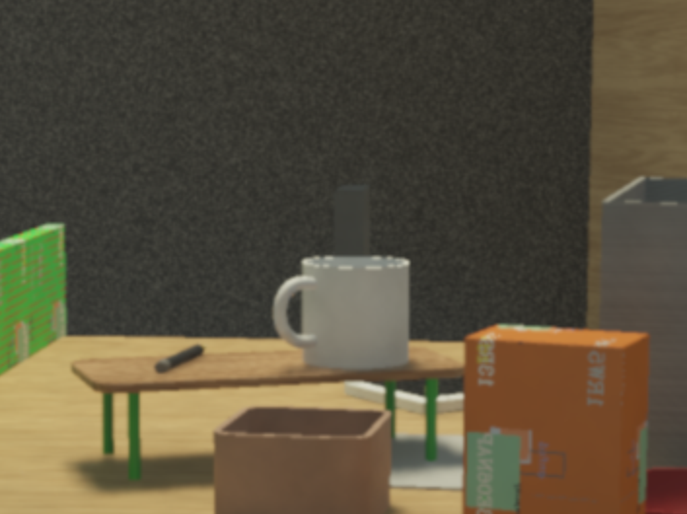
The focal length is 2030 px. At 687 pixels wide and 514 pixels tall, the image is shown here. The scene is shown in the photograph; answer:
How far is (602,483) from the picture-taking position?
1190 mm

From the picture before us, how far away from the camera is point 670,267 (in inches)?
57.41

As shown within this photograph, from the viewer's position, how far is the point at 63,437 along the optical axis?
1.729 metres

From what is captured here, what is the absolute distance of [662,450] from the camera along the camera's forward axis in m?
1.472

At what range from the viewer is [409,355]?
1667 millimetres

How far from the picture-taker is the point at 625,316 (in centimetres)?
146.9

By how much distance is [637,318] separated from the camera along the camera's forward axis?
57.77 inches

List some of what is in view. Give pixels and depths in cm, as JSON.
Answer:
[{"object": "mug", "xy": [349, 312], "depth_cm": 159.1}, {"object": "bin", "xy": [302, 470], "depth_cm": 137.7}, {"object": "box", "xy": [555, 464], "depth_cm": 120.0}]
